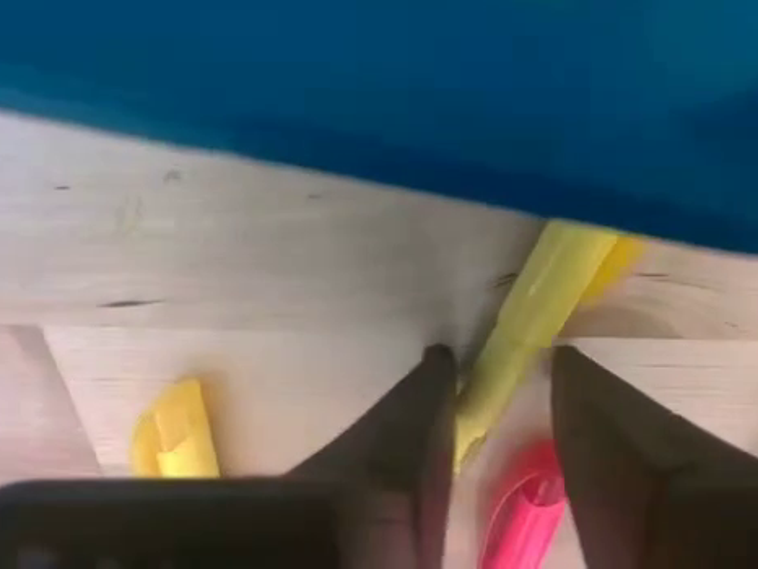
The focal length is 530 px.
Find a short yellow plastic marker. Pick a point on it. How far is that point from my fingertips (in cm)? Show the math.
Where the fingertips would meet: pixel (506, 369), depth ≈ 10.9 cm
Short yellow plastic marker: pixel (173, 446), depth ≈ 10.9 cm
Ahead = object depth - fingertip depth = 10.9 - 10.9 = 0.0 cm
Right of the fingertips ≈ -6.9 cm
Down from the fingertips ≈ 1.6 cm
Distance = √(ahead² + right² + down²) = √(0.0² + (-6.9)² + 1.6²) = 7.1 cm
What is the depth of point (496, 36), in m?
0.080
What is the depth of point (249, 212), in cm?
9.5
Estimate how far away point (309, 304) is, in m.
0.104
